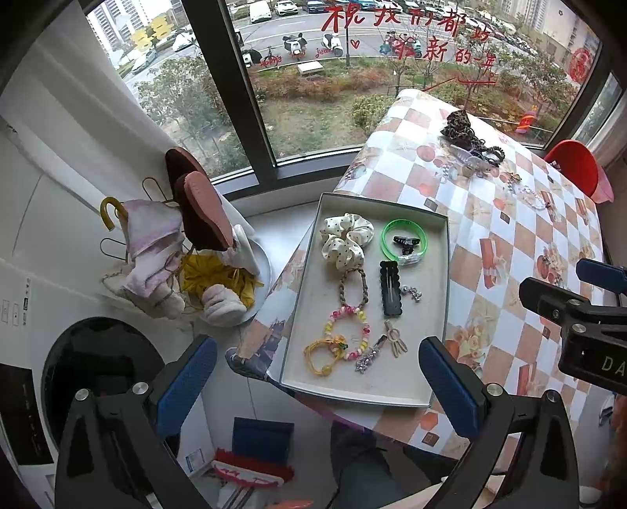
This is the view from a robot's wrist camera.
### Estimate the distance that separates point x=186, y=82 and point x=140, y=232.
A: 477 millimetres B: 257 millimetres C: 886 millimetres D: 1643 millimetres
A

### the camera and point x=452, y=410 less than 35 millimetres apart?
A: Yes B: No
B

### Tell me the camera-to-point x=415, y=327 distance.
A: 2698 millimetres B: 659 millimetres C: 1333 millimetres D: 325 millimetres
D

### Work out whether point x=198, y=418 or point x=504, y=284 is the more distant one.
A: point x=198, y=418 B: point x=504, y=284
A

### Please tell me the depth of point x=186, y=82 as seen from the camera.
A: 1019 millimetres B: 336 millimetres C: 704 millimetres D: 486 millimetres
D

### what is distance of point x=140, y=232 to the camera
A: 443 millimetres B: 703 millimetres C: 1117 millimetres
A

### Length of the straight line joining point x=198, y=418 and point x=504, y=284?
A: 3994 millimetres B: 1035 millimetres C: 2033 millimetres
B

